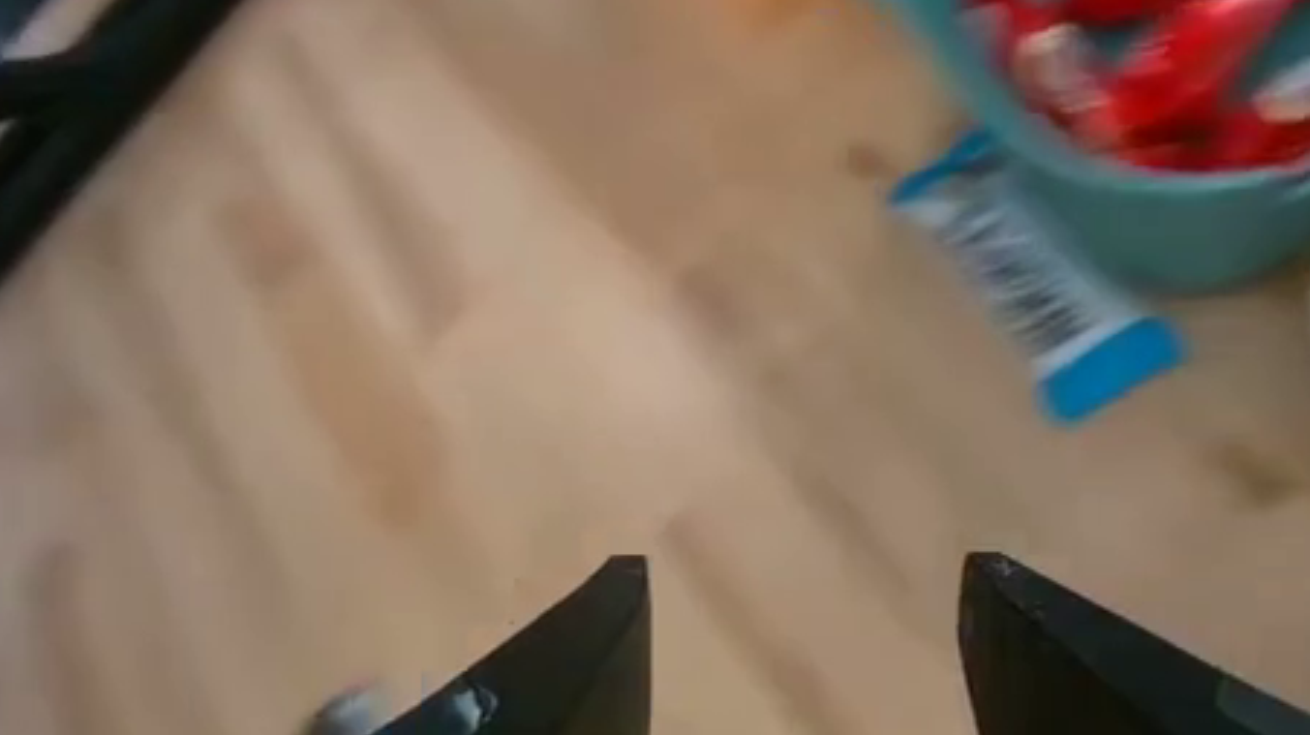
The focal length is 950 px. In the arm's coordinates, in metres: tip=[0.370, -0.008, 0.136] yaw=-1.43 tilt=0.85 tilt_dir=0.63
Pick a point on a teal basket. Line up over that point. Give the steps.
Teal basket: pixel (1183, 233)
Where the gripper would land: (1067, 710)
Error right in the image: about 0.043 m
Error up in the image: about 0.090 m
Image right, in the arm's axes = (cos(yaw), sin(yaw)) = (cos(-1.43), sin(-1.43)) = (0.140, -0.990)
Image up, in the arm's axes = (-sin(yaw), cos(yaw)) = (0.990, 0.140)
Move = error right * image right + error up * image up = 0.043 * (0.140, -0.990) + 0.090 * (0.990, 0.140) = (0.095, -0.030) m
Target = tip + move = (0.370, -0.008) + (0.095, -0.030) = (0.465, -0.038) m
Length of the move = sqrt(0.095^2 + (-0.030)^2) = 0.100 m
Lined up to begin with (within 0.02 m)? 0.100 >= 0.02, so no
